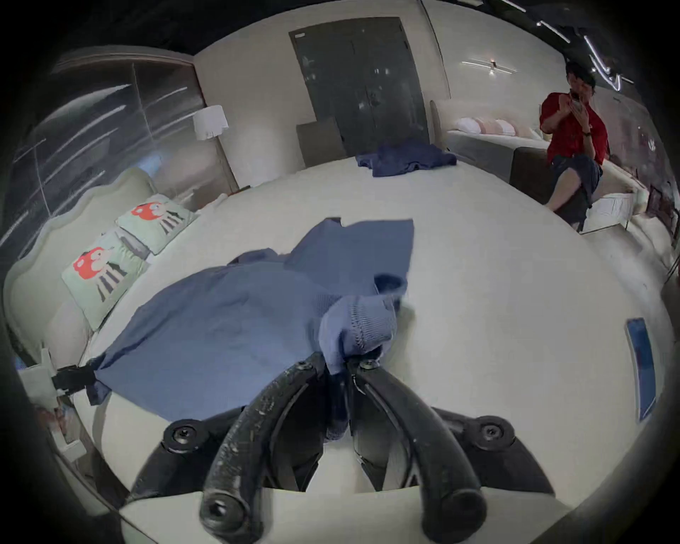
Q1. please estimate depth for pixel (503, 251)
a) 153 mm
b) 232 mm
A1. b)

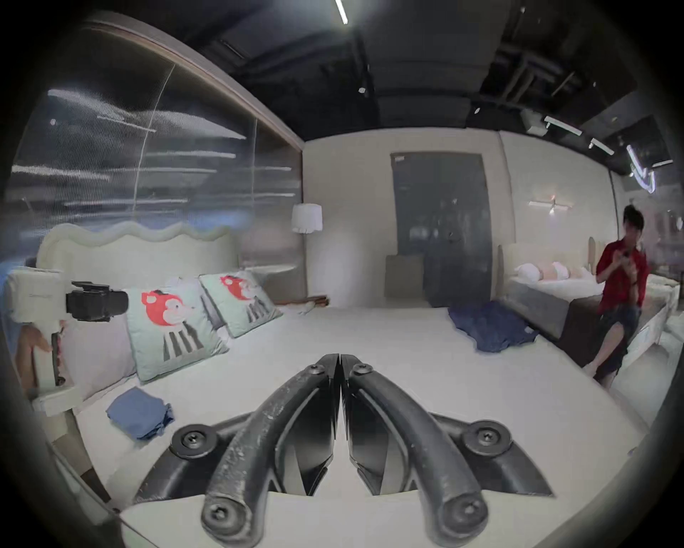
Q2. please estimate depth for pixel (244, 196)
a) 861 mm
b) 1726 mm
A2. b)

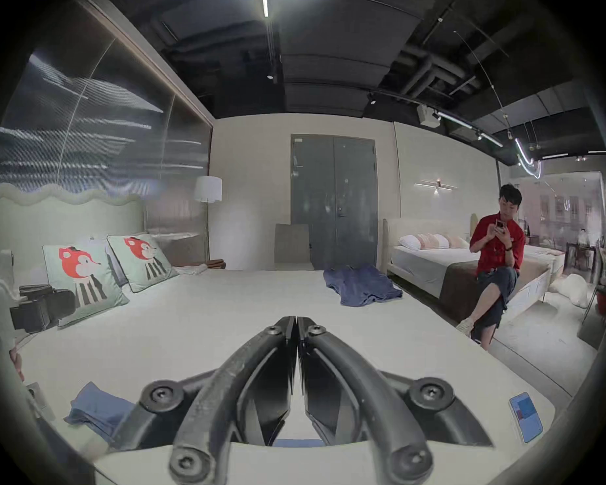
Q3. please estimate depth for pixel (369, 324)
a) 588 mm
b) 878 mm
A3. a)

